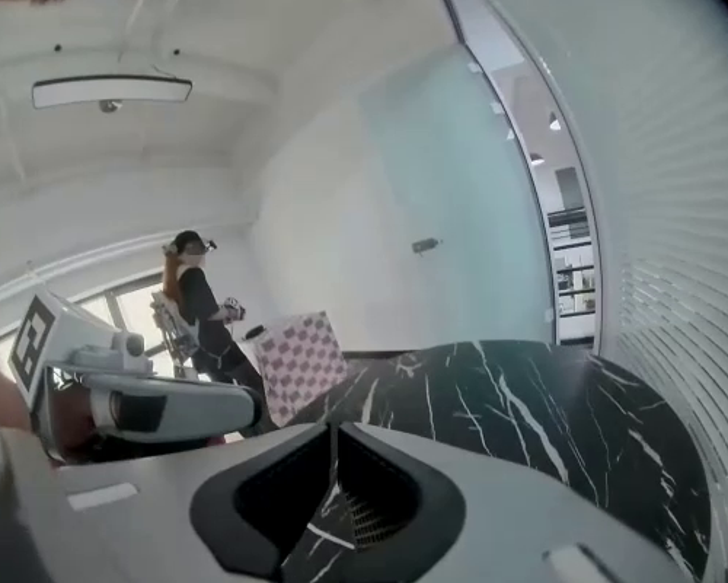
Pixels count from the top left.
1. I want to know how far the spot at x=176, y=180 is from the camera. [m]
2.14
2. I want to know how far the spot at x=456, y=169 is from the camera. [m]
1.44
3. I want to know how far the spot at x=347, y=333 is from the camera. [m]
2.39
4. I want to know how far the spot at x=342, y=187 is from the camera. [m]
1.93
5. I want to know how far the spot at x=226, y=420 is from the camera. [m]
0.09
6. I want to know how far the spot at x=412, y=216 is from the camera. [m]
1.69
